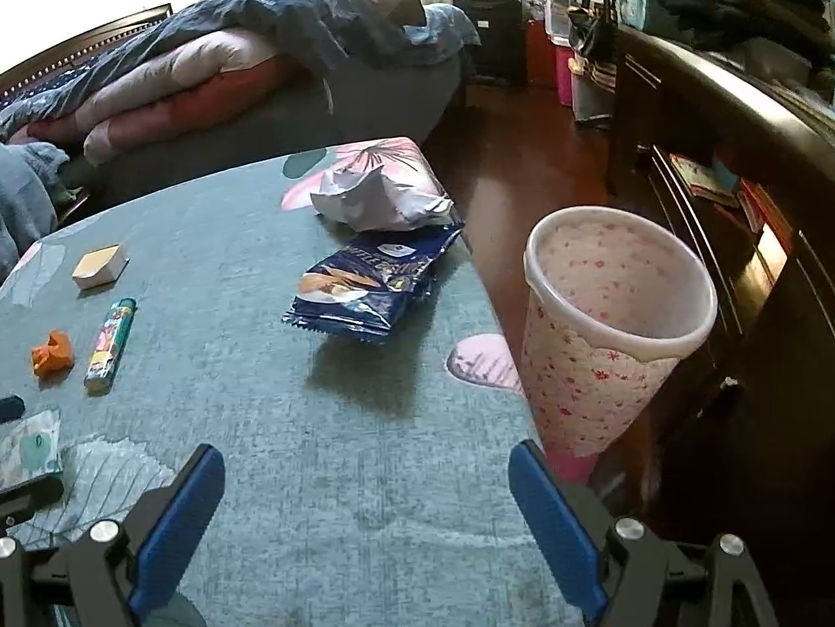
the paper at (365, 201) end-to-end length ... 9.7 cm
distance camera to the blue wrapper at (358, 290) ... 19.8 cm
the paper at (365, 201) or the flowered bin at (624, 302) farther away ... The flowered bin
